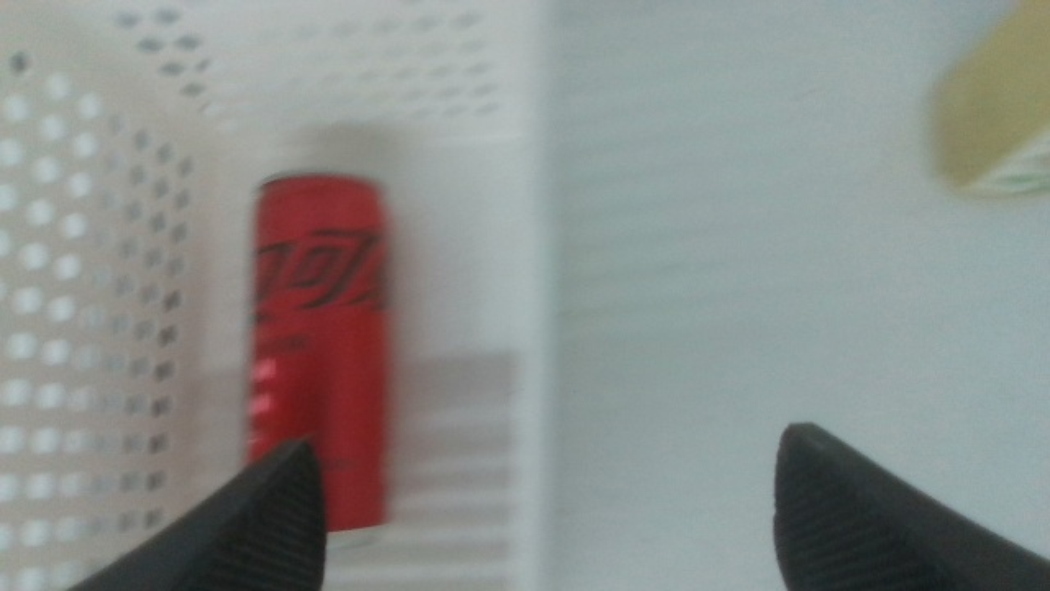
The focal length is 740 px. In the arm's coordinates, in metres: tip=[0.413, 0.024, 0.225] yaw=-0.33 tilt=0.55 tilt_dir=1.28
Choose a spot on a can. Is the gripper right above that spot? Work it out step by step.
Can: at (319, 343)
Going straight down, the gripper lands at: (555, 457)
Offset right in the picture ≈ -0.084 m
Offset up in the picture ≈ 0.044 m
Picture right, in the arm's axes = (cos(yaw), sin(yaw)) = (cos(-0.33), sin(-0.33)) = (0.946, -0.324)
Picture up, in the arm's axes = (-sin(yaw), cos(yaw)) = (0.324, 0.946)
Move = offset right · picture right + offset up · picture up = -0.084 · (0.946, -0.324) + 0.044 · (0.324, 0.946) = (-0.065, 0.069) m
Goal = tip + move = (0.413, 0.024) + (-0.065, 0.069) = (0.348, 0.093) m
Distance to move = √((-0.065)² + 0.069²) = 0.095 m
Lined up (within 0.02 m)? 0.095 ≥ 0.02, so no
